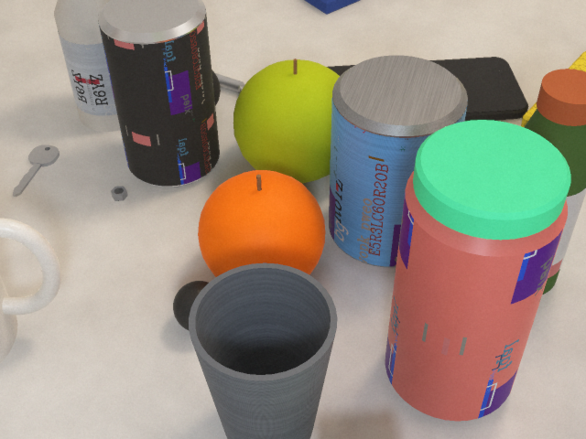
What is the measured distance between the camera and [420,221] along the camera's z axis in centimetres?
33.7

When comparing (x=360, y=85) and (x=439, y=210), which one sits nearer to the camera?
(x=439, y=210)

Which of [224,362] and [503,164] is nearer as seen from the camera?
[503,164]

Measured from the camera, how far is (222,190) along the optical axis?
0.45 meters

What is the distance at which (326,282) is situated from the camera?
1.595 ft

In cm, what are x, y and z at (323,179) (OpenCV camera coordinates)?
(2.1, -2.8, 55.3)

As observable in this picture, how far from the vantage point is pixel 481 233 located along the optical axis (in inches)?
12.61

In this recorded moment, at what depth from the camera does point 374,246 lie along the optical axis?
478mm

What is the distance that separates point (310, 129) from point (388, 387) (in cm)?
16.5

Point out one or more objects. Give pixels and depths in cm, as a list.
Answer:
- key (37, 161): 56.6 cm
- jar (472, 264): 32.9 cm
- can (383, 146): 42.4 cm

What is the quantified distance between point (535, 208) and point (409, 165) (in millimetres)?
123

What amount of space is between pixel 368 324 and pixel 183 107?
0.18 metres

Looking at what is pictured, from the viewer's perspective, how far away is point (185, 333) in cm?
45.9

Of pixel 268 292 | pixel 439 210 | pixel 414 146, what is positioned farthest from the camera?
pixel 414 146

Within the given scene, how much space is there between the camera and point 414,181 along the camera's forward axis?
0.34 meters

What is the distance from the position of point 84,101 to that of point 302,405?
0.32m

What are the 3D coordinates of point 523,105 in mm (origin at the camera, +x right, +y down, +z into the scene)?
(170, -84, 596)

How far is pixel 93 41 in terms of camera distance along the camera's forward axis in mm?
539
